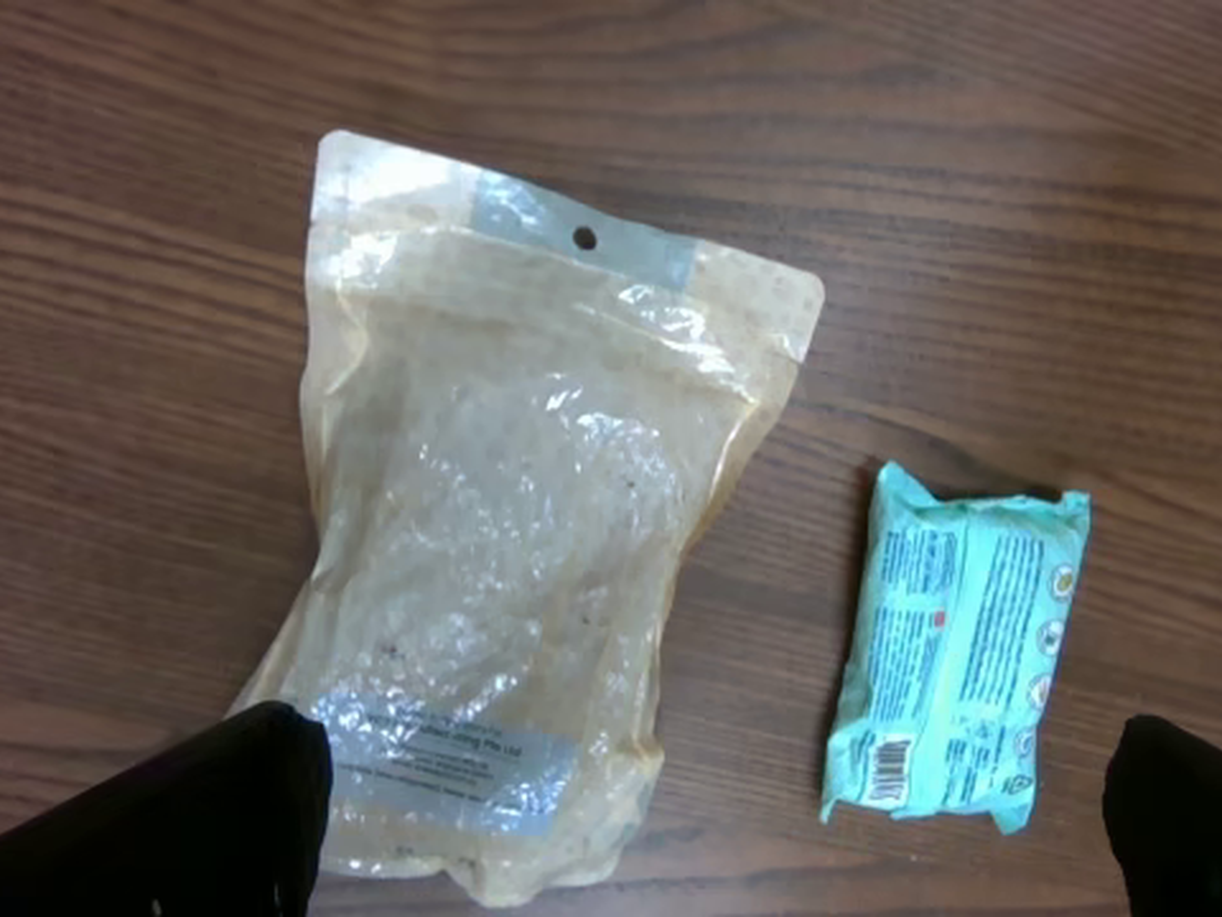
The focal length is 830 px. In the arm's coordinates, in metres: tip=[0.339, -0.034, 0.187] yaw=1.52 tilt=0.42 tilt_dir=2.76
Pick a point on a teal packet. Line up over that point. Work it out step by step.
Teal packet: at (973, 559)
Where the gripper would land: (628, 541)
Error right in the image ≈ 0.115 m
Error up in the image ≈ -0.009 m
Image right, in the arm's axes = (cos(yaw), sin(yaw)) = (cos(1.52), sin(1.52)) = (0.051, 0.999)
Image up, in the arm's axes = (-sin(yaw), cos(yaw)) = (-0.999, 0.051)
Move = error right · image right + error up · image up = 0.115 · (0.051, 0.999) + (-0.009) · (-0.999, 0.051) = (0.015, 0.114) m
Target = tip + move = (0.339, -0.034) + (0.015, 0.114) = (0.354, 0.080) m
Distance to move = √(0.015² + 0.114²) = 0.115 m
Already lined up (within 0.02 m)? 0.115 ≥ 0.02, so no
